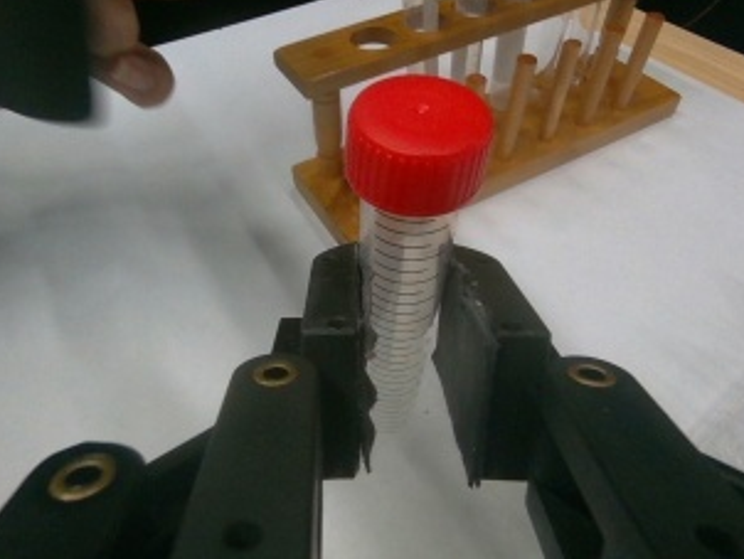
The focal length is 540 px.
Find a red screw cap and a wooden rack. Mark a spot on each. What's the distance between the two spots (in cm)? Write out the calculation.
Red screw cap: pixel (420, 124), depth ≈ 6.1 cm
Wooden rack: pixel (548, 126), depth ≈ 29.9 cm
Gap in the image plane ≈ 12.0 cm
Depth gap = 29.9 − 6.1 = 23.8 cm
Straight-line distance = √(gap in the image plane² + depth gap²) = √(12.0² + 23.8²) = 26.7 cm
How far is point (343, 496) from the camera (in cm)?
19.7
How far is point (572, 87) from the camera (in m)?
0.34
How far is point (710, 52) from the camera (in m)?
0.43
